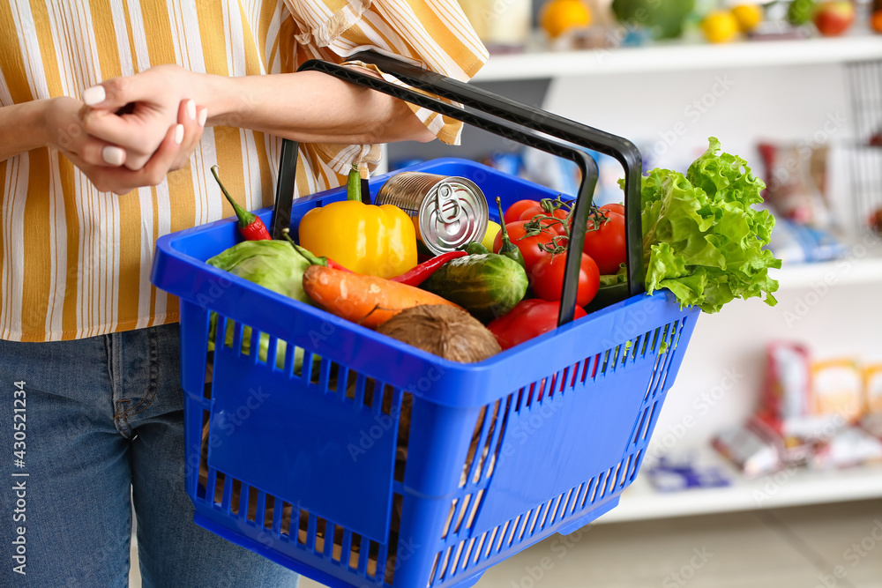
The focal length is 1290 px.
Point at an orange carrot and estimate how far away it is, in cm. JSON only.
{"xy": [363, 295], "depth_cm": 106.5}
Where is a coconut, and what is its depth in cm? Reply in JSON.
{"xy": [443, 332], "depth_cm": 99.3}
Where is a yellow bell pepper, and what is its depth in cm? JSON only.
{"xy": [361, 234], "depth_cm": 117.1}
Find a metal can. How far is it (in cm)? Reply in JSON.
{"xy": [438, 208], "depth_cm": 121.5}
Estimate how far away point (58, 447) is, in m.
1.209
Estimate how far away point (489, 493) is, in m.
1.028
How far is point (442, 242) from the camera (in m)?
1.233
